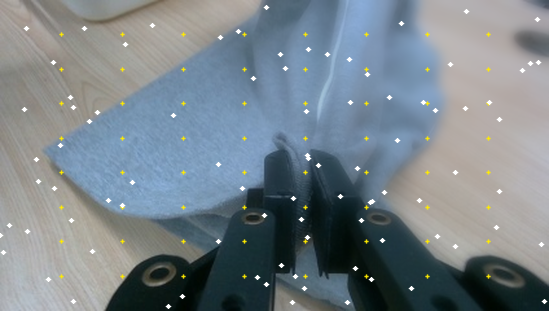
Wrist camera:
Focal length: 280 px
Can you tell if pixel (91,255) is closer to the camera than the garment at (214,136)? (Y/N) Y
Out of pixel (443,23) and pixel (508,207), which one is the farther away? pixel (443,23)
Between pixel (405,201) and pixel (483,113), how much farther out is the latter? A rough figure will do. 2 inches
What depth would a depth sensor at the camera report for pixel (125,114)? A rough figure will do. 9 inches
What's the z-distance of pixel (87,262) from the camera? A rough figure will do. 7 inches
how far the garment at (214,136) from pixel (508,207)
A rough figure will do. 9 inches
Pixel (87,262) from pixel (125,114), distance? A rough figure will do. 5 inches
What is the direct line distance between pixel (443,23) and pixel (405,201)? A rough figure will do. 10 inches
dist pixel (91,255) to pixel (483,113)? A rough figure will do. 13 inches
